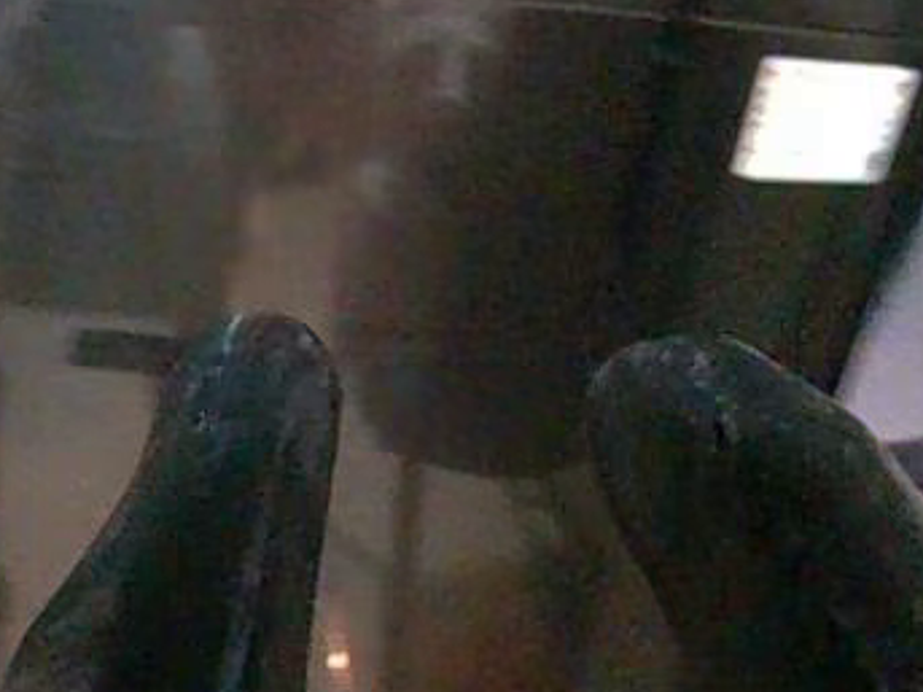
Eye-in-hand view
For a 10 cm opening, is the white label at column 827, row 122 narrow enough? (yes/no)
Yes.

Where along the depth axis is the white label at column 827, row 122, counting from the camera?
38.8 cm.

